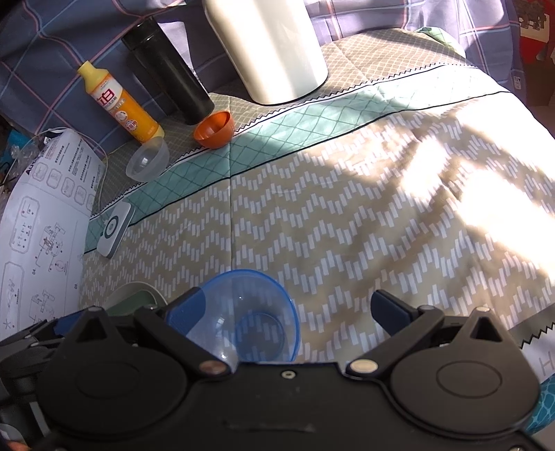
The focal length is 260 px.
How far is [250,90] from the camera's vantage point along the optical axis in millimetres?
393

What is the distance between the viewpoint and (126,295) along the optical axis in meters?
0.284

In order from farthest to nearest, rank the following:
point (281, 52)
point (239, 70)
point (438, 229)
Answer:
point (239, 70) > point (281, 52) > point (438, 229)

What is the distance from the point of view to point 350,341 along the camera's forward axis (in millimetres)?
184

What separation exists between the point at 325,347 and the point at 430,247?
0.396ft

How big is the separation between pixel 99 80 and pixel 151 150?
7.04 inches

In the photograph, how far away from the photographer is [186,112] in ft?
1.419

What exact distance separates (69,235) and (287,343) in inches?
19.50

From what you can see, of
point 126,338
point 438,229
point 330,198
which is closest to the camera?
point 126,338

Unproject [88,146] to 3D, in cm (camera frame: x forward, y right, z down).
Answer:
(48.8, -50.7, -21.0)

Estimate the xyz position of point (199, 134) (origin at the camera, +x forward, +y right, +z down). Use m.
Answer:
(0.367, -0.137, -0.146)

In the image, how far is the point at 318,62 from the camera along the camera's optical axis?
0.350 metres

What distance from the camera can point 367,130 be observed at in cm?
29.4

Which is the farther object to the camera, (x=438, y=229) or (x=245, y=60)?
(x=245, y=60)

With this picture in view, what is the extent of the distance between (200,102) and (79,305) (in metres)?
0.447

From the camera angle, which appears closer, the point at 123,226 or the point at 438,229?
the point at 438,229

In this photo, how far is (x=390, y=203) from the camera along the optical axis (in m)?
0.234

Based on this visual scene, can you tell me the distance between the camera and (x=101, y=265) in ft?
1.204

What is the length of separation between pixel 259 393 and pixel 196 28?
0.549 meters

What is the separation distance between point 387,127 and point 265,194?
17.1cm

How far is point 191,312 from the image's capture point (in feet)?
0.357

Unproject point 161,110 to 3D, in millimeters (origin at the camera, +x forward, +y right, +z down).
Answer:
(499, -290, -272)

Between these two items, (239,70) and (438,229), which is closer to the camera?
(438,229)
